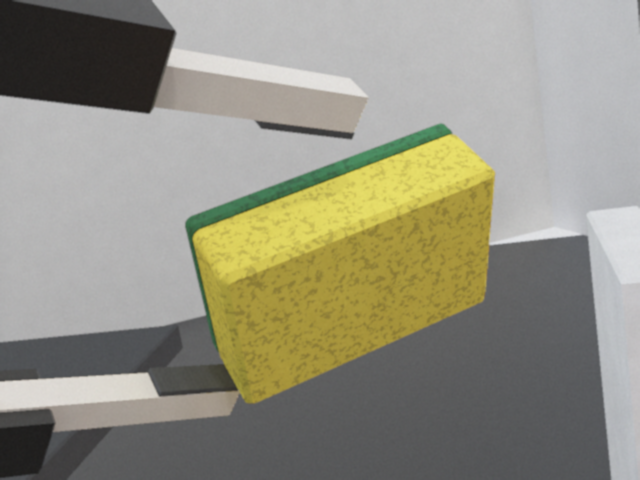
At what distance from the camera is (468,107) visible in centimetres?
417.0

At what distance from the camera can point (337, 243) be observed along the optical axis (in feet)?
0.831

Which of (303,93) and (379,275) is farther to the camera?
(379,275)

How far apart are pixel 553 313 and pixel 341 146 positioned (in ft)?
4.210

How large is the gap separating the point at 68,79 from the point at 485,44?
4138 millimetres

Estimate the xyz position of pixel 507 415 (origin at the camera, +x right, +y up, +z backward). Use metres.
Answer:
(0.528, -0.494, -2.483)

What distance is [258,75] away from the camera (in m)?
0.221

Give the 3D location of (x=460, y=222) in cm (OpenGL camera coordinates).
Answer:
(4.4, 0.5, -27.3)

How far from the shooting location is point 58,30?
0.594 ft

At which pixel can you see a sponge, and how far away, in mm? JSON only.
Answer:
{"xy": [343, 258], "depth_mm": 258}

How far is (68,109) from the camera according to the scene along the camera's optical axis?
3.590 m

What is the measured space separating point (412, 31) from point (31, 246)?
75.59 inches

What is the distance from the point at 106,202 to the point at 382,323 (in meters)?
3.538

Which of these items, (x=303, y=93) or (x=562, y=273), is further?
(x=562, y=273)

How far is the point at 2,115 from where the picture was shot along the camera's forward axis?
11.526ft

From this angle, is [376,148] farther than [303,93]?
Yes

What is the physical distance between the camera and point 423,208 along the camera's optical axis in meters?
0.261

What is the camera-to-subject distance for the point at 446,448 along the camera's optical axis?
7.717ft
